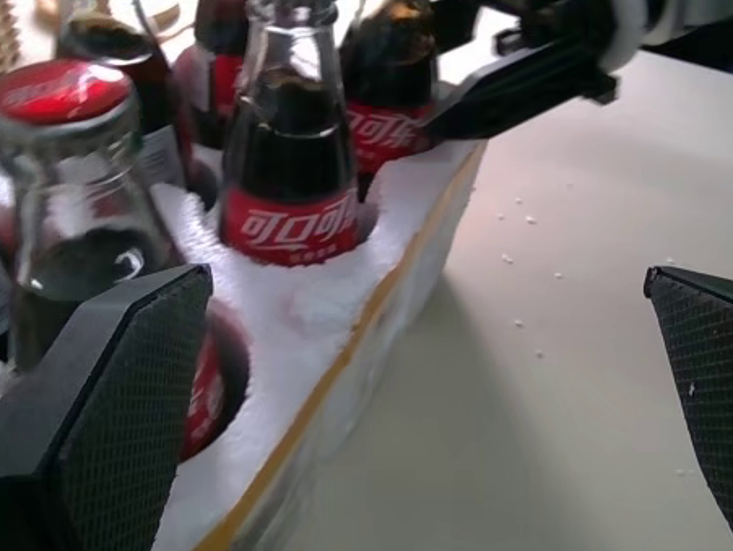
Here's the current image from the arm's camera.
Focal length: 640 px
- How far from the point at (236, 527) is the point at (44, 236)? I need it in mm.
- around 81 mm
- Looking at this photo, what's the depth of the point at (623, 533)? I need it in mm.
- around 254 mm
- Depth-wise, which is further back, the point at (719, 360) or the point at (317, 265)?
- the point at (317, 265)
- Give me the range from the camera to the point at (132, 142). I need it in mm.
- around 133 mm
- Tell me how far into the scene the point at (236, 527) sits, measured from the camera. I need it in mm.
- around 158 mm
- Determine whether the point at (44, 236) is positioned at a distance of less than 200 mm from the camera.
- yes
- Between the point at (317, 265) and the point at (623, 533), how far is it? I need it in mm.
- around 162 mm
- Find the distance between the point at (597, 543) and the camera. I need it in mm.
- around 251 mm
